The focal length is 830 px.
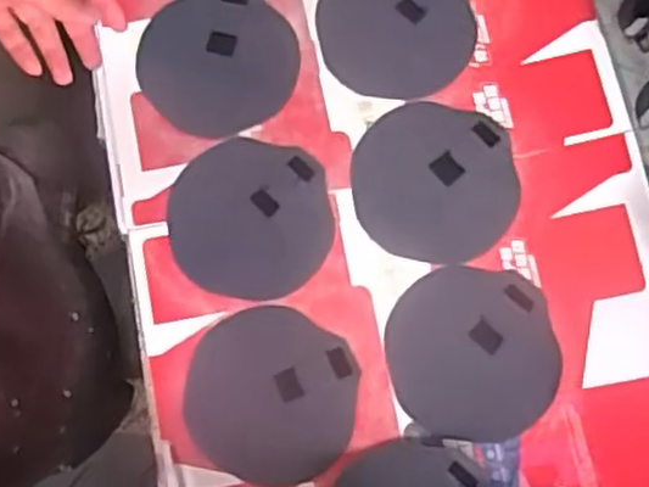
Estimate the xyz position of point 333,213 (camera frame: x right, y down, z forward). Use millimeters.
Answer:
(8, -27, 744)

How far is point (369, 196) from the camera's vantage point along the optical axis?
74.6 cm

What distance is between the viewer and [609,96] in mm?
763

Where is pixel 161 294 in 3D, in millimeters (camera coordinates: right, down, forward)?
(-146, 45, 735)

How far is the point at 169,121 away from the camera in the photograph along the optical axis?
76.9 cm

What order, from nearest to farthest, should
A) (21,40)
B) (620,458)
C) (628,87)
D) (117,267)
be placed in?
(21,40)
(620,458)
(628,87)
(117,267)

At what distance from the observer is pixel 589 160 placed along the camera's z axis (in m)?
0.751

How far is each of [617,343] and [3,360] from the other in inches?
19.65

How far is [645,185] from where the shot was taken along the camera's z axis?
742 millimetres

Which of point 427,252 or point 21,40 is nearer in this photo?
point 21,40

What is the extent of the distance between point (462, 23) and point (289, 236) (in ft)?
0.858

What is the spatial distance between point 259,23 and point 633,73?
13.97 inches

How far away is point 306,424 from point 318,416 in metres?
0.012

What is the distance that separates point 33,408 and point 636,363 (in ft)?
1.622

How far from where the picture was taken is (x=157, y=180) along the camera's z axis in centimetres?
75.0

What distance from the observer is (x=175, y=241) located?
743 millimetres

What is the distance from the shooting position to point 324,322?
0.727 meters

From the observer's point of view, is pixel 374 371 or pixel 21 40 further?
pixel 374 371

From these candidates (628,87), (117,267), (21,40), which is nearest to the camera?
(21,40)

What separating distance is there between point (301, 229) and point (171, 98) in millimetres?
179

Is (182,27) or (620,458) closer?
(620,458)

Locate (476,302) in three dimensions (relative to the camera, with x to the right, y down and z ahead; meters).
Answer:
(0.134, 0.052, 0.731)

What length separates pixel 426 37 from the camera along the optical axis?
2.556 ft
